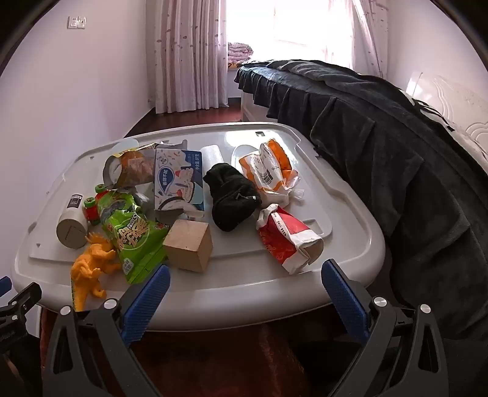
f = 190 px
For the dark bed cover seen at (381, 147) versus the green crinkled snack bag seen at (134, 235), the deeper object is the dark bed cover.
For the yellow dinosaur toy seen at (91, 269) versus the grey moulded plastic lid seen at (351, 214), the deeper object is the grey moulded plastic lid.
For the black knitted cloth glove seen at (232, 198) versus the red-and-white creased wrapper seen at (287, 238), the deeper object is the black knitted cloth glove.
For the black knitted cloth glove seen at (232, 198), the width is 0.049m.
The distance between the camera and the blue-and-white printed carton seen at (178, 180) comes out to 0.184m.
